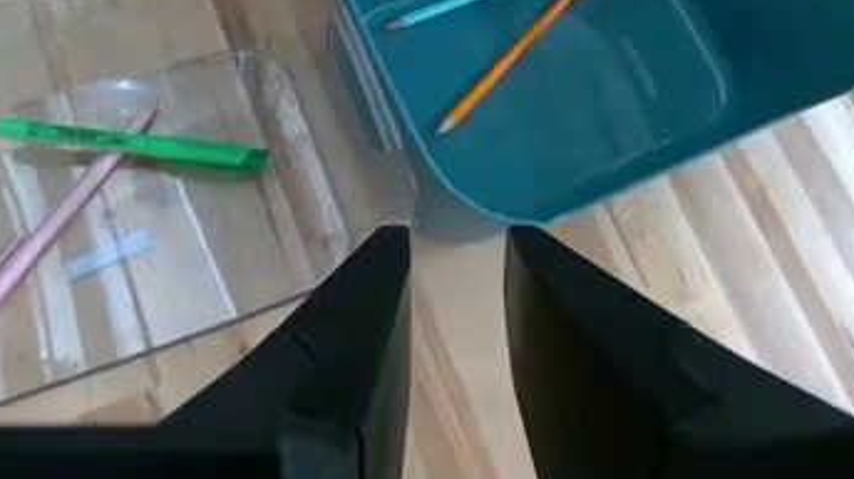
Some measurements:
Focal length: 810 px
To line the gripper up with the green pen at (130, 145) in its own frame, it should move 0.149 metres left and 0.106 metres down.
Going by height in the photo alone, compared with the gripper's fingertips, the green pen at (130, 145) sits higher.
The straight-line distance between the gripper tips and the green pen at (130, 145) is 0.351 metres.
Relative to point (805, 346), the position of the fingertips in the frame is higher.
